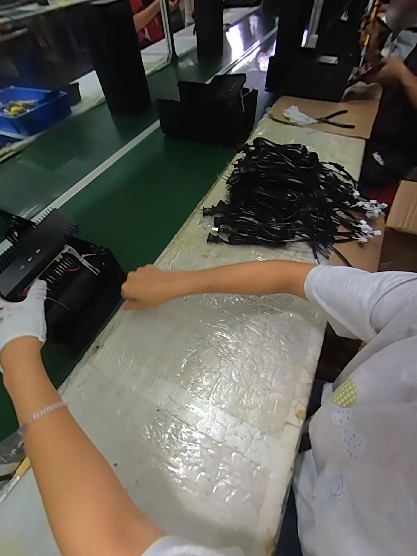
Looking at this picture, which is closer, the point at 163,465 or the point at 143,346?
the point at 163,465

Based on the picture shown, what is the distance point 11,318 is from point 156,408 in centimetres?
26.9

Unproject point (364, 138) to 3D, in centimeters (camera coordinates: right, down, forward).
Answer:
(60.9, -54.6, 88.4)

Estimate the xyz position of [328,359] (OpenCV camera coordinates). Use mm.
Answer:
(499, 338, 944)

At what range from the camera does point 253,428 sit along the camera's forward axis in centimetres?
38.4

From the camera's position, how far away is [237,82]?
0.810 m

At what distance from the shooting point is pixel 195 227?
636mm

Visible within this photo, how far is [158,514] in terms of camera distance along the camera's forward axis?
32.7 cm

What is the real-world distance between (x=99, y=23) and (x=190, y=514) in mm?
1432

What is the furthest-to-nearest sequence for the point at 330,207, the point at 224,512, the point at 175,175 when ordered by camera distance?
the point at 175,175, the point at 330,207, the point at 224,512

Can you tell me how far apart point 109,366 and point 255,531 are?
1.121ft

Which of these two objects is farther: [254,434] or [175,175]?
[175,175]

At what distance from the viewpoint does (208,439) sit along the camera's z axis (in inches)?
14.94

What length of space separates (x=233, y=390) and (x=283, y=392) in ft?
0.295

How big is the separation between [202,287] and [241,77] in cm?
83.5

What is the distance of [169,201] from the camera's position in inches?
45.01

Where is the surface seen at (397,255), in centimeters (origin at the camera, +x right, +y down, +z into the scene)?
(63.1, -7.6, 75.4)

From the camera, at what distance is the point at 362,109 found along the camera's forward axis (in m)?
0.950

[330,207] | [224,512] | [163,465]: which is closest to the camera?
[224,512]

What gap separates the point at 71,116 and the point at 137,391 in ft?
4.138

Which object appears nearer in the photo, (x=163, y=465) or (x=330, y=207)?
(x=163, y=465)

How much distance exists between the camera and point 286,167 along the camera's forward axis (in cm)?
56.7

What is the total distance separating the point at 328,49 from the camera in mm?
1003
